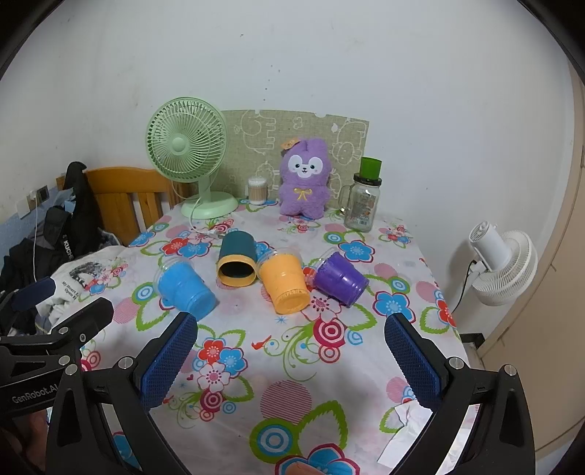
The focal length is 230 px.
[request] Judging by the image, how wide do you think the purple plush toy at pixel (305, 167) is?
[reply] 12.3 cm
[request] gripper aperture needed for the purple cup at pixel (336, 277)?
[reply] 8.3 cm
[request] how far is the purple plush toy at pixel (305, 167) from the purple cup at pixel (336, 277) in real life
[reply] 34.9 cm
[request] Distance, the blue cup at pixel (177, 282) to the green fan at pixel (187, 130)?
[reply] 34.8 cm
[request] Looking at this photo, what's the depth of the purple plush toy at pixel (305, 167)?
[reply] 56.7 cm
